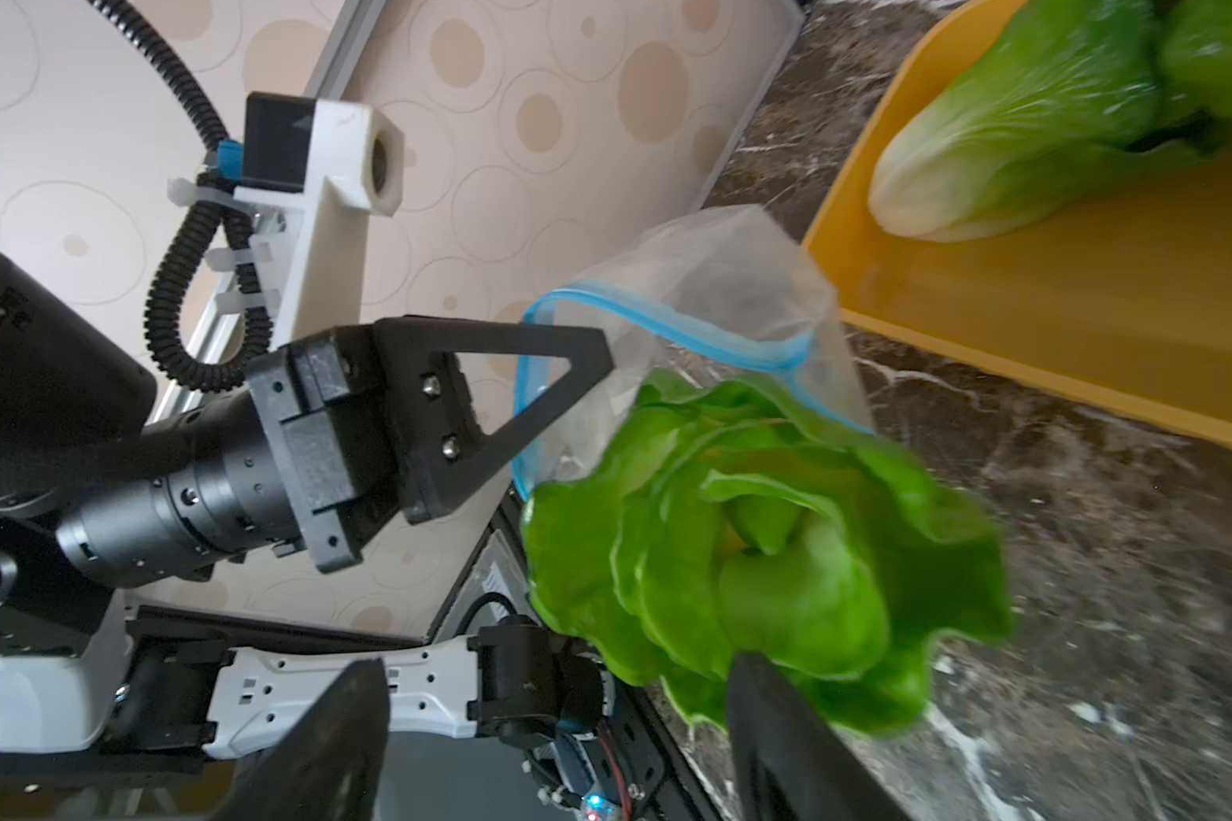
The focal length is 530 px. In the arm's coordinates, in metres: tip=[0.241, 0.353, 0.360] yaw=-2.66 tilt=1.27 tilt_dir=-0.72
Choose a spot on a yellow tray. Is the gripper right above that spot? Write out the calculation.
Yellow tray: at (1143, 302)
Going straight down, the gripper lands at: (1065, 764)
Offset right in the image ≈ 0.133 m
Offset up in the image ≈ 0.208 m
Image right, in the arm's axes = (cos(yaw), sin(yaw)) = (cos(-2.66), sin(-2.66)) = (-0.886, -0.463)
Image up, in the arm's axes = (-sin(yaw), cos(yaw)) = (0.463, -0.886)
Move = offset right * image right + offset up * image up = 0.133 * (-0.886, -0.463) + 0.208 * (0.463, -0.886) = (-0.022, -0.246) m
New position = tip + move = (0.241, 0.353) + (-0.022, -0.246) = (0.219, 0.107) m
Distance to move = sqrt((-0.022)^2 + (-0.246)^2) = 0.247 m
Lined up (within 0.02 m)? 0.247 >= 0.02, so no
